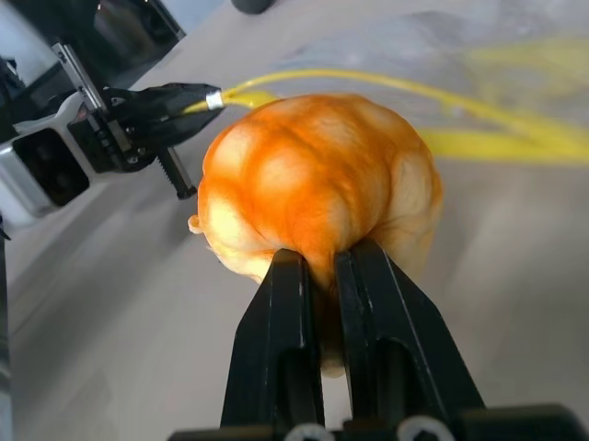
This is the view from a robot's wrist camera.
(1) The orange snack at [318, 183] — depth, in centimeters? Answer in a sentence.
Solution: The orange snack at [318, 183] is at a depth of 8 centimeters.
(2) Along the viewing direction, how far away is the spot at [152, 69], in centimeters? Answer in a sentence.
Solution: The image puts the spot at [152, 69] at a depth of 60 centimeters.
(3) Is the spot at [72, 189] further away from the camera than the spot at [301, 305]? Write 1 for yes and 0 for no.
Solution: 1
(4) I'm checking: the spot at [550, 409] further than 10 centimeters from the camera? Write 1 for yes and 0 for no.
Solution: 0
